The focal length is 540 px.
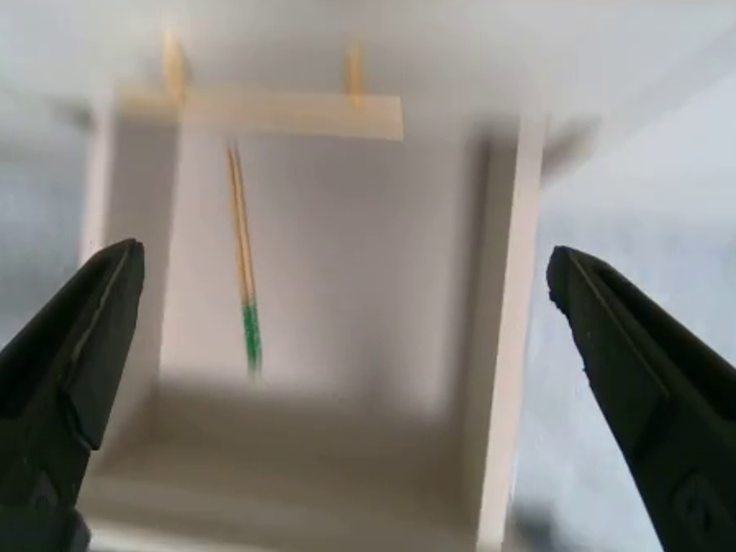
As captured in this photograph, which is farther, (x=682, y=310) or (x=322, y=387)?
(x=682, y=310)

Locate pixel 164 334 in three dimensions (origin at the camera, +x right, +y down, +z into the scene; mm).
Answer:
(-220, 64, 562)

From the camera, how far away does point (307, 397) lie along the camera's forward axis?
1.847 ft

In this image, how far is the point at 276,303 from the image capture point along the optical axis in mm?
566

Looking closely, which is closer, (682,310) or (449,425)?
(449,425)

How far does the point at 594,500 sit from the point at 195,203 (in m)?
0.78

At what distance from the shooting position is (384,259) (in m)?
0.56

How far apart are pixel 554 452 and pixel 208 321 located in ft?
2.07

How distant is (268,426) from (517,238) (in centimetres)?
32.1

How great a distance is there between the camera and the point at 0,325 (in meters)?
0.94

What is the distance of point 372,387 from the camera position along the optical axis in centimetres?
56.1

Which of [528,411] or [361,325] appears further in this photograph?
[528,411]

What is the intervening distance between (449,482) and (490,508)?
0.436 feet

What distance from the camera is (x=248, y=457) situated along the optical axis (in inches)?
22.23

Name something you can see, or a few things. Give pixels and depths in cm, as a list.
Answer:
- drawer (508, 307): 43.0 cm
- chopsticks (243, 259): 56.5 cm

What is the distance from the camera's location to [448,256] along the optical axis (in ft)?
1.84

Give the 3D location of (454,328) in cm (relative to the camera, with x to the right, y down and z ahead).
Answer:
(8.7, 5.3, 55.9)

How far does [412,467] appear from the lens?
0.56m
